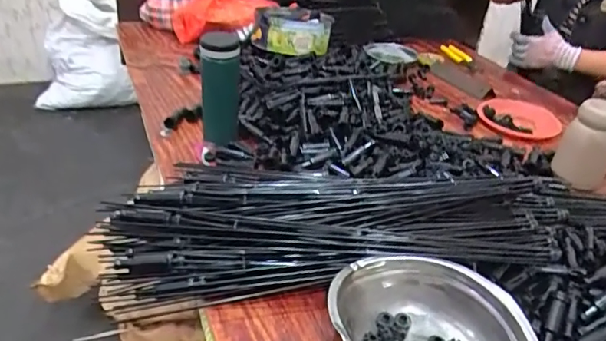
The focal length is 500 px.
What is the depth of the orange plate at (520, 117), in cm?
102.1
